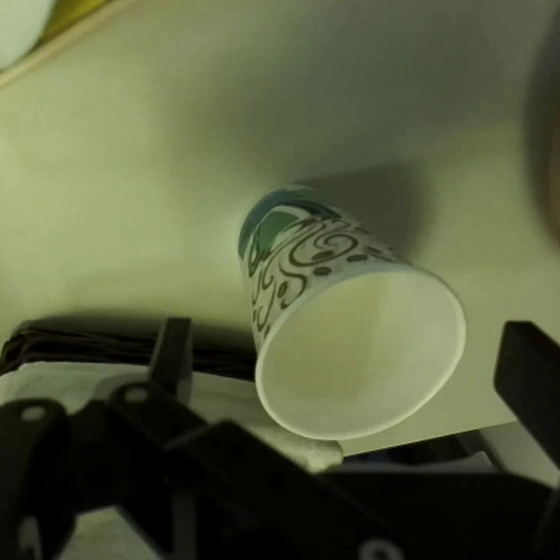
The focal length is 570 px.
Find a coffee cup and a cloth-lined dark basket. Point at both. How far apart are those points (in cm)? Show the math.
Coffee cup: at (349, 327), depth ≈ 25.4 cm
Cloth-lined dark basket: at (69, 346), depth ≈ 30.8 cm
Gap across the image ≈ 14.1 cm
Depth gap = 30.8 - 25.4 = 5.4 cm
Total distance = sqrt(gap across the image^2 + depth gap^2) = sqrt(14.1^2 + 5.4^2) = 15.1 cm
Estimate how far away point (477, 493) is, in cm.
9.0
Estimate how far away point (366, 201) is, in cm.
32.2
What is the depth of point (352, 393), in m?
0.261
